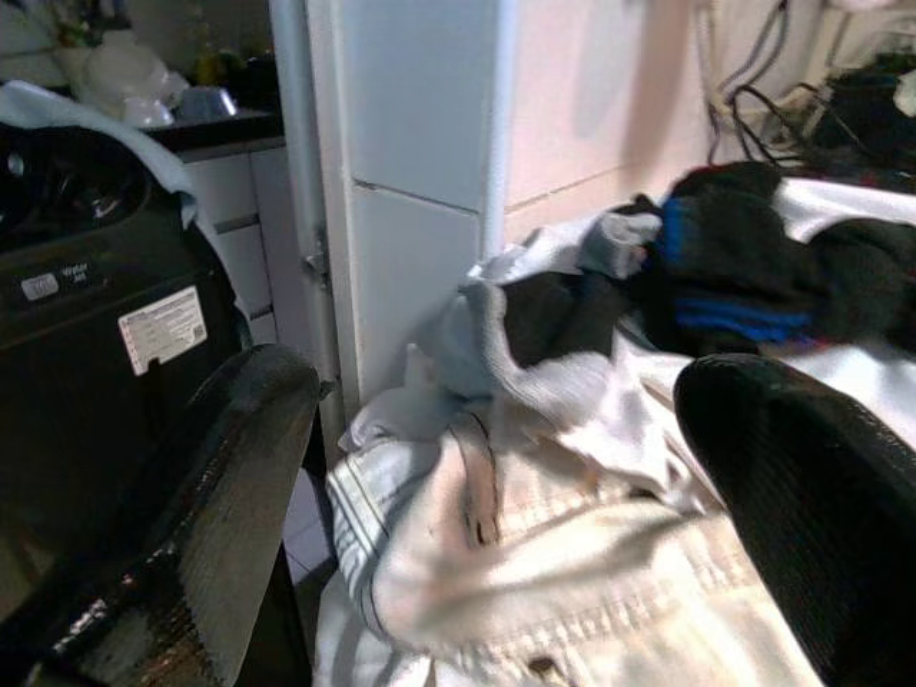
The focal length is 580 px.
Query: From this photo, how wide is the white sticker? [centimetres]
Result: 6.0 cm
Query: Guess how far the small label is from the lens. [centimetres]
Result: 36.8 cm
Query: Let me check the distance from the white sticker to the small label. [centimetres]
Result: 8.8 cm
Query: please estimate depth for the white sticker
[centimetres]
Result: 44.1 cm
